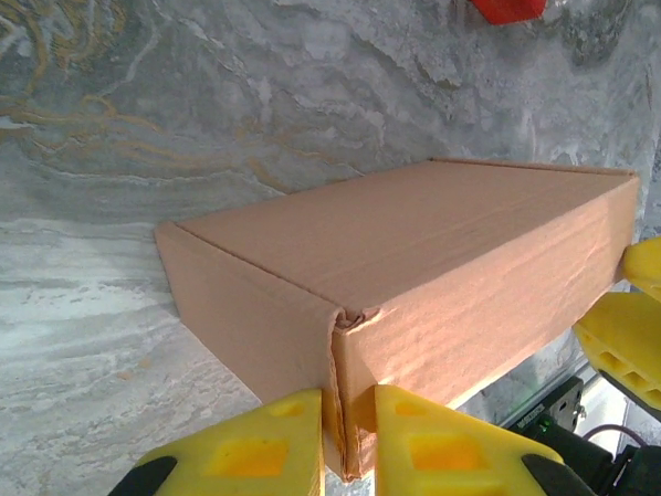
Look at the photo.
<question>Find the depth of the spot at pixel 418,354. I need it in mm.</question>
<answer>~95 millimetres</answer>
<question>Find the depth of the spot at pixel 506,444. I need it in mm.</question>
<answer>~64 millimetres</answer>
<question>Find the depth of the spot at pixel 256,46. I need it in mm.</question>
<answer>~164 millimetres</answer>
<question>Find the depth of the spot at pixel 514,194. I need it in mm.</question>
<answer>~148 millimetres</answer>
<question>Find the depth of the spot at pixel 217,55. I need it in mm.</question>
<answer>~155 millimetres</answer>
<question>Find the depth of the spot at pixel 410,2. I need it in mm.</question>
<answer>~205 millimetres</answer>
